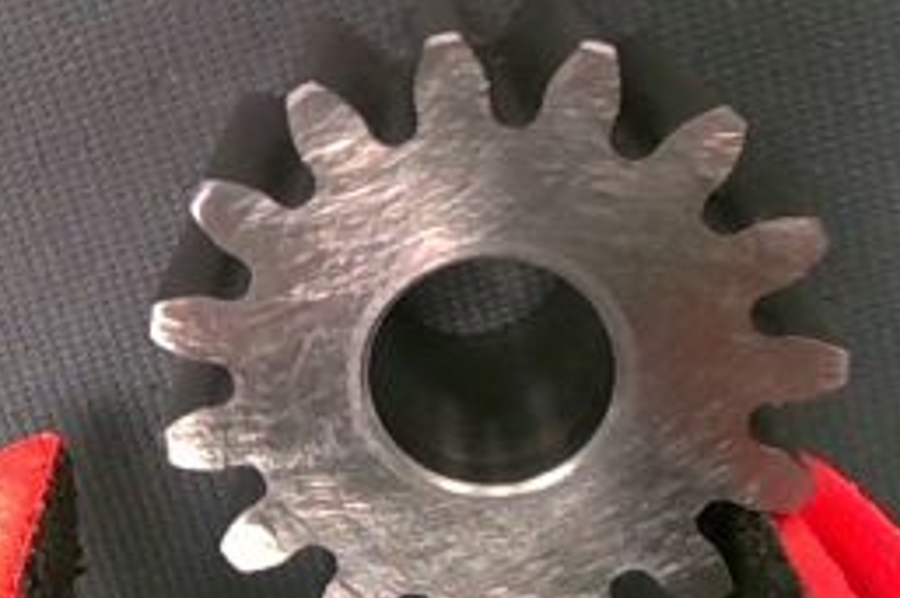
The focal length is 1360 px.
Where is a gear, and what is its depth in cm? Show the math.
Position in the image: (523, 463)
Edge pixels: (333, 554), (666, 135)
Span in the image = √((666 - 333)² + (554 - 135)²) = 535 px
True span ≈ 3.2 cm
Distance = focal length · true span / span in the image = 1360 · 3.2 / 535 = 8.1 cm
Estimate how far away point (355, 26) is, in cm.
10.1
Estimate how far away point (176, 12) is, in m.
0.10
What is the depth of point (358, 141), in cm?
7.6
